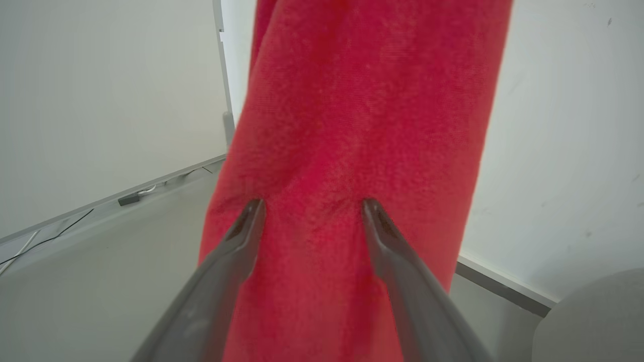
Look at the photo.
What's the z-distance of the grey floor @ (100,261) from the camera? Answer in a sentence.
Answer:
From where the picture was taken, the grey floor @ (100,261) is about 64.6 cm away.
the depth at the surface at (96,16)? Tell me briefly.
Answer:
The depth of the surface at (96,16) is 53.2 cm.
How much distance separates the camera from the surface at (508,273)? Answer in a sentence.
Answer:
The distance between the lens and the surface at (508,273) is 57.4 cm.
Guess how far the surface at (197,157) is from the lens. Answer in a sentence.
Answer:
Judging by eye, the surface at (197,157) is 89.0 cm from the camera.
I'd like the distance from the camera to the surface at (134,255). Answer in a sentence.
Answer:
The estimated depth of the surface at (134,255) from the camera is 67.4 cm.
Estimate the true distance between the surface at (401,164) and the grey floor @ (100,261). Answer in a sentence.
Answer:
The grey floor @ (100,261) lies at a distance from the surface at (401,164) of about 86.5 cm.
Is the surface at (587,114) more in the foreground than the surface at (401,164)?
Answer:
no
